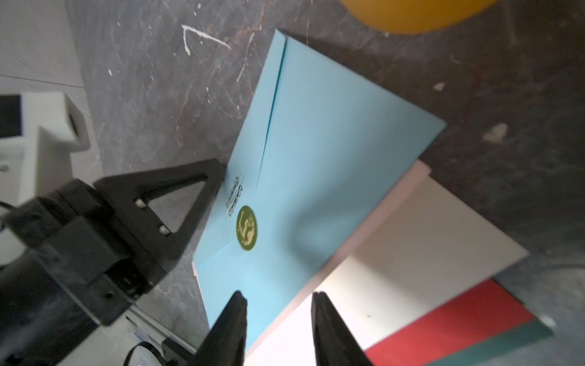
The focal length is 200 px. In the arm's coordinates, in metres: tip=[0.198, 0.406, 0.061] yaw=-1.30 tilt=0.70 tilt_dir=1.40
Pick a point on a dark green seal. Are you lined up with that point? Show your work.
Dark green seal: at (246, 226)
Going straight down, the gripper lands at: (327, 257)
Error right in the picture ≈ -0.062 m
Error up in the picture ≈ 0.008 m
Picture right, in the arm's axes = (cos(yaw), sin(yaw)) = (cos(-1.30), sin(-1.30)) = (0.267, -0.964)
Picture up, in the arm's axes = (-sin(yaw), cos(yaw)) = (0.964, 0.267)
Move = error right * picture right + error up * picture up = -0.062 * (0.267, -0.964) + 0.008 * (0.964, 0.267) = (-0.009, 0.062) m
New position = tip + move = (0.198, 0.406) + (-0.009, 0.062) = (0.189, 0.468) m
Length of the move = sqrt((-0.009)^2 + 0.062^2) = 0.063 m
Lined up (within 0.02 m)? 0.063 >= 0.02, so no
